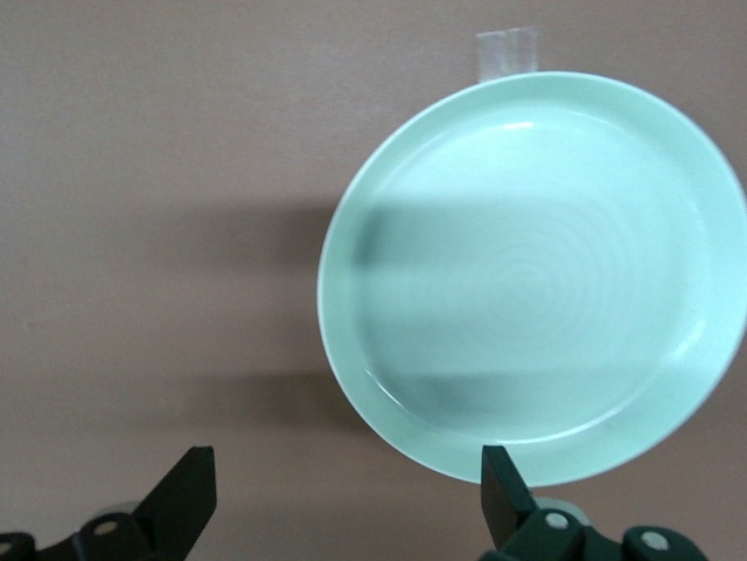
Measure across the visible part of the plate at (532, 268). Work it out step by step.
True size ≈ 18.7 cm
Opposite edges: (532, 74), (532, 485)
Size in the image = 485 − 74 = 411 px
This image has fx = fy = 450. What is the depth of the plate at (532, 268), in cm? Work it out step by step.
Distance from the camera = focal length × true size / size in the image = 450 × 18.7 / 411 = 20.5 cm
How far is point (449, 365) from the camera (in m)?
0.220
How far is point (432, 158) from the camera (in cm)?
19.5
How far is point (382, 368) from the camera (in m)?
0.220
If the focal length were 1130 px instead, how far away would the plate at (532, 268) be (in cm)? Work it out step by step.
Distance from the camera = focal length × true size / size in the image = 1130 × 18.7 / 411 = 51.4 cm
